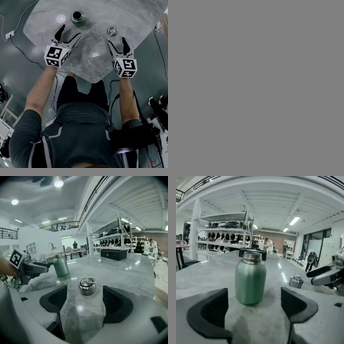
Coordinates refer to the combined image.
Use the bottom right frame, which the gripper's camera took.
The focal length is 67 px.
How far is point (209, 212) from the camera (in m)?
3.48
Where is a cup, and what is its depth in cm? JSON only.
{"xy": [250, 278], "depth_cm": 13.2}
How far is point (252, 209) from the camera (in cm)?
320.3
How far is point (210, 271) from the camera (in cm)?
27.4
